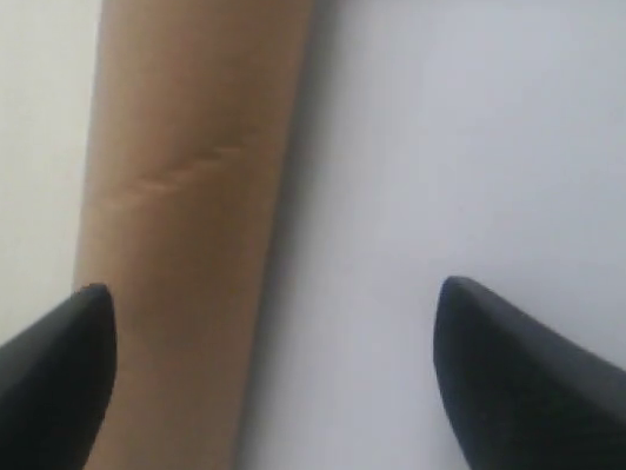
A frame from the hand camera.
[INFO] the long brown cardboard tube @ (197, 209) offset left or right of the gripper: 0.8 inches left.
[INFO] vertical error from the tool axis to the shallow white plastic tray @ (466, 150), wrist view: 1.3 inches up.
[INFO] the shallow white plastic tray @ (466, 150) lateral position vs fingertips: 1.7 inches right.
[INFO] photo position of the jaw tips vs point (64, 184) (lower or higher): Lower.
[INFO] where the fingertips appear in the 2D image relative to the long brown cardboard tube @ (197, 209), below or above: Below.
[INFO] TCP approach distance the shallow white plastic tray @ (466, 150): 1.1 inches.
